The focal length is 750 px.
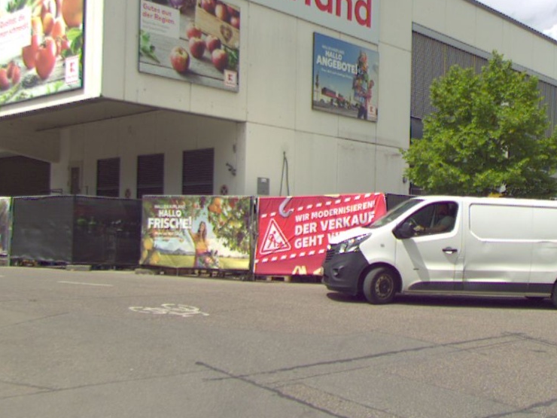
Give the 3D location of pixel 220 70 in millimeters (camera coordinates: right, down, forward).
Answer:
(-1691, -3958, 22584)

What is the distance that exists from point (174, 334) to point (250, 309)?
241 centimetres

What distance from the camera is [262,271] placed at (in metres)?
18.1

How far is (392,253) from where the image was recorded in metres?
12.8

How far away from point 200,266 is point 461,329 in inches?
393

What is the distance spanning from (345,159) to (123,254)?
29.4 ft

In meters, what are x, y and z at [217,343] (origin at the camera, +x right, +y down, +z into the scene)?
(-0.66, 1.45, 8.37)

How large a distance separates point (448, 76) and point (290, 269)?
393 inches

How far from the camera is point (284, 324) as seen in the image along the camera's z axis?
9930 millimetres

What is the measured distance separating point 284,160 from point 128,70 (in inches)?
242

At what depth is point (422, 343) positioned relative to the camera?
344 inches

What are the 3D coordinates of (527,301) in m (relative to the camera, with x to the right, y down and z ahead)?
(4.64, 1.66, 13.54)

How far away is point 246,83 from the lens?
23347 millimetres

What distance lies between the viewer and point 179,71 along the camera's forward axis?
21.6 m

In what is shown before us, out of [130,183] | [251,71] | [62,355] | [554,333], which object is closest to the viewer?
[62,355]

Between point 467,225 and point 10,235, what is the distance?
15.3 meters

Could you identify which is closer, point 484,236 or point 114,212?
point 484,236

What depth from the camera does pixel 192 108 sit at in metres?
21.9

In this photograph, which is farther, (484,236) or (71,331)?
(484,236)

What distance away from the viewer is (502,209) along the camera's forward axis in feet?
42.3

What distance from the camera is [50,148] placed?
31.4 metres

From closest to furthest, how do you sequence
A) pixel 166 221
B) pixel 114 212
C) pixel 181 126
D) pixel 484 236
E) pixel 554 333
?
pixel 554 333
pixel 484 236
pixel 166 221
pixel 114 212
pixel 181 126

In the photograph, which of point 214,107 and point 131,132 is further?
point 131,132
